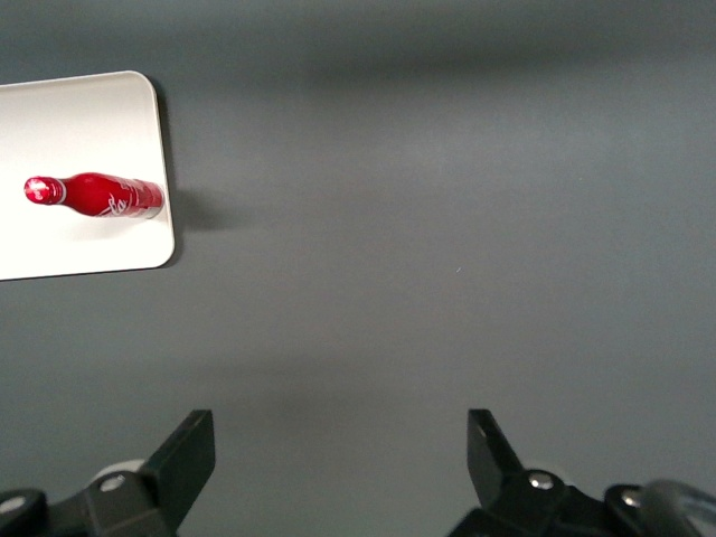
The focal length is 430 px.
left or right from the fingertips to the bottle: left
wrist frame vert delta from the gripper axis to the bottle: up by 93 mm
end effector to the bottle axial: 331 mm
